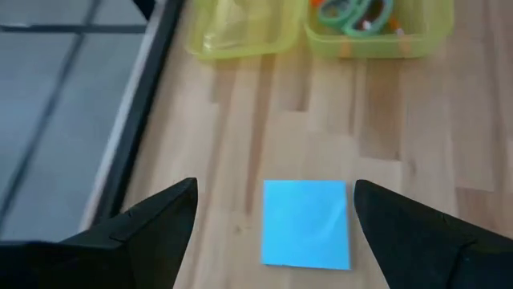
From the camera's view, which way, left or right, would the gripper need to slide to meet the scissors?
right
If this photo were rotated 180 degrees, which side would the scissors be on, left or right?
left
